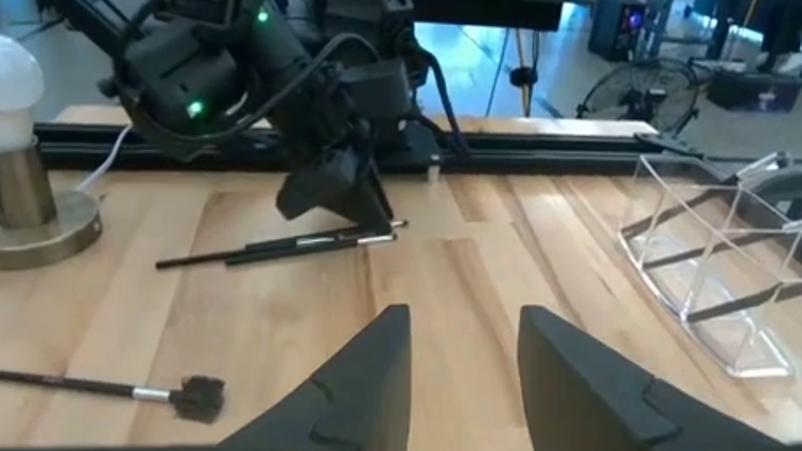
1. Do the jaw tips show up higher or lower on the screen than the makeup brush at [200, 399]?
In the image, the jaw tips appear higher than the makeup brush at [200, 399].
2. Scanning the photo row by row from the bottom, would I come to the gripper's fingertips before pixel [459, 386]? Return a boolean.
False.
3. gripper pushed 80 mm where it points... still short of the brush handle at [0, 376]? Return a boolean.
true
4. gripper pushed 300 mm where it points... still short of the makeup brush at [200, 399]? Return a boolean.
false
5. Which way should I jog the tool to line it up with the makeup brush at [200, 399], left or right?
Left, judging by the image.
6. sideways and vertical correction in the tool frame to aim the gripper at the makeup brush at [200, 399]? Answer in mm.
Shift 129 mm left and 139 mm down.
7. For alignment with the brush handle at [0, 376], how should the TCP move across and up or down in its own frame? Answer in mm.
It's 243 mm left and 131 mm down in the gripper's frame.
